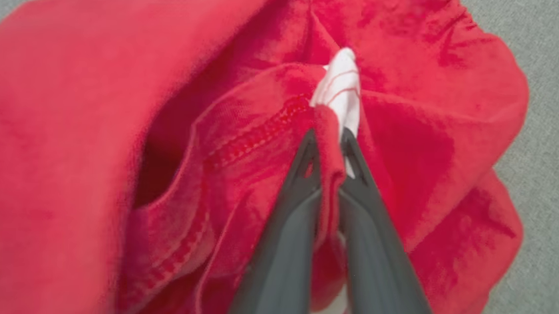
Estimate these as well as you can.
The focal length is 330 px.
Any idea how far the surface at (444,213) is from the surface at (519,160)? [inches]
It's about 3.2 in.

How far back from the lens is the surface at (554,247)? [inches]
Roughly 5.5 in from the viewpoint.

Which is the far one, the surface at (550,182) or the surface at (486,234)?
I think the surface at (550,182).

